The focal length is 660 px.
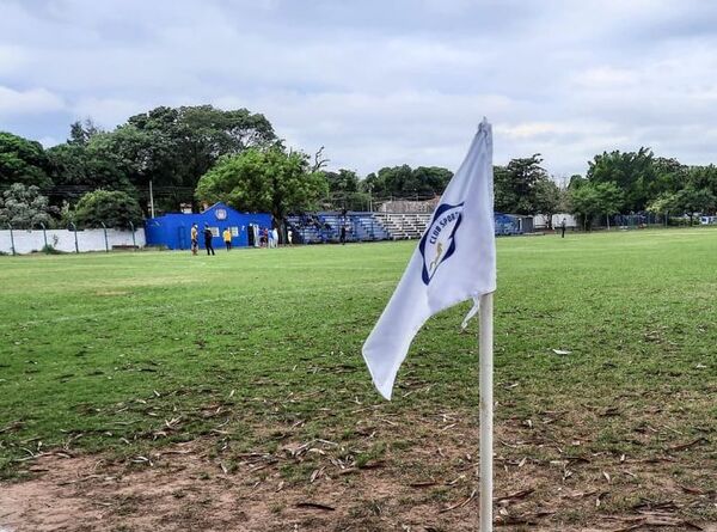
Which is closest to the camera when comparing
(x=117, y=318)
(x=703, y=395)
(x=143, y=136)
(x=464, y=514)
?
(x=464, y=514)

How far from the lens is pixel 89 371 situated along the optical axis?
657 centimetres

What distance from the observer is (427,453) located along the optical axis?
410 centimetres

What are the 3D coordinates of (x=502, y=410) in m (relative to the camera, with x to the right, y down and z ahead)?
(1.07, 1.07, 4.88)

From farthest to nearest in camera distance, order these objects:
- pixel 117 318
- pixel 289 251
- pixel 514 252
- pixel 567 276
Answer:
1. pixel 289 251
2. pixel 514 252
3. pixel 567 276
4. pixel 117 318

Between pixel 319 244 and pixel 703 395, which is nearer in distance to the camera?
pixel 703 395

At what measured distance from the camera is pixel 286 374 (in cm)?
627

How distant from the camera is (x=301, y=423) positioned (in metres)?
4.76

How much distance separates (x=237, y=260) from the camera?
90.2 feet

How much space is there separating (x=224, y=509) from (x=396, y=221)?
64072 millimetres

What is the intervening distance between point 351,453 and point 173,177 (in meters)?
69.5

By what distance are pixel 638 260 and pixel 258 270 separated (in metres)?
11.8

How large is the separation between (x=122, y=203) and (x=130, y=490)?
48972 mm

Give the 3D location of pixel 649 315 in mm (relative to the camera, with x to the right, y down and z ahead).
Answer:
(3930, 662, 8906)

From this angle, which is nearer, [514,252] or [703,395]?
[703,395]

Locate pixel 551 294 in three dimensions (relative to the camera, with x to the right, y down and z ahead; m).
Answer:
(3.42, 0.51, 11.70)

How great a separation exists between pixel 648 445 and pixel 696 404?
1.03 metres

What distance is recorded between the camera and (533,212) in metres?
72.6

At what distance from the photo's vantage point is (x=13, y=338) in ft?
27.9

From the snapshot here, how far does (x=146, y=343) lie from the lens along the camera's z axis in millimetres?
8047

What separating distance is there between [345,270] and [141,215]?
119 feet

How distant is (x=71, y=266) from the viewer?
84.6 feet

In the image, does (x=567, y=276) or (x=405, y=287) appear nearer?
(x=405, y=287)
